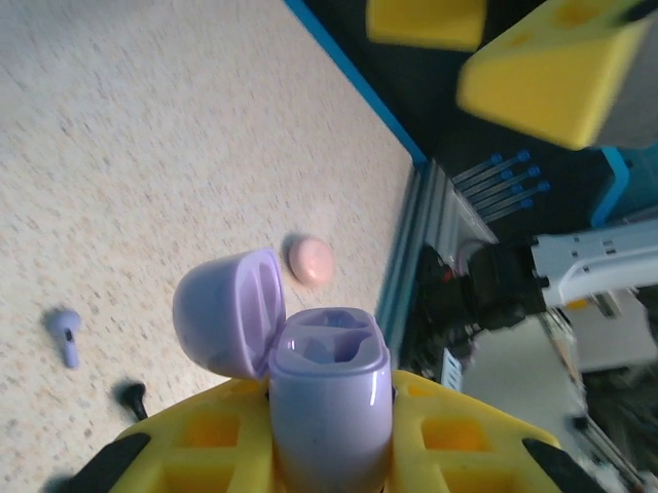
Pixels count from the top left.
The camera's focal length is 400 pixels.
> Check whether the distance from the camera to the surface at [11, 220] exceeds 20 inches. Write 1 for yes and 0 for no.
0
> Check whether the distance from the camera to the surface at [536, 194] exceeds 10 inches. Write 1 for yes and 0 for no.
1
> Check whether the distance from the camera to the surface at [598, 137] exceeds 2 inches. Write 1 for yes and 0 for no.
1
